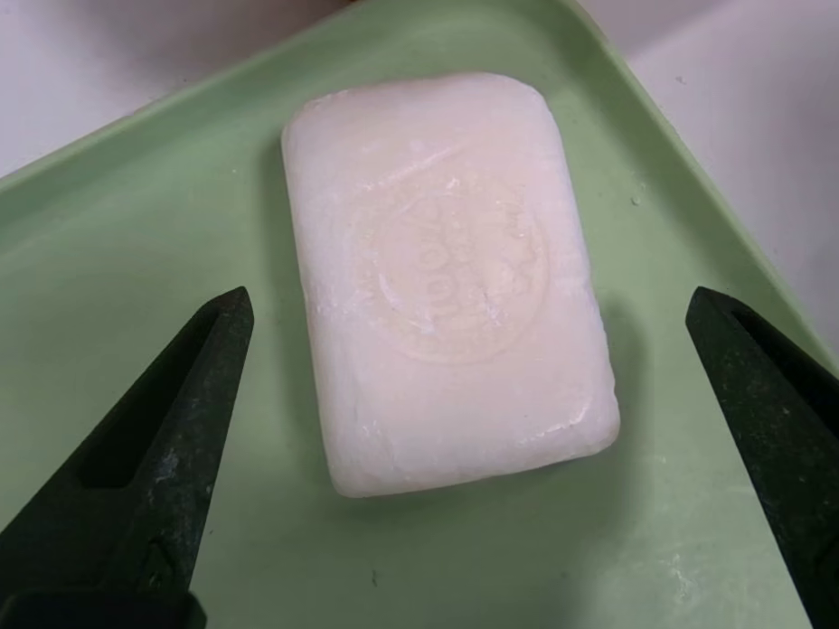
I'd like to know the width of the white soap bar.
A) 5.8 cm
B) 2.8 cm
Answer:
A
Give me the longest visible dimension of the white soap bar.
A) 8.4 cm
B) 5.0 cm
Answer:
A
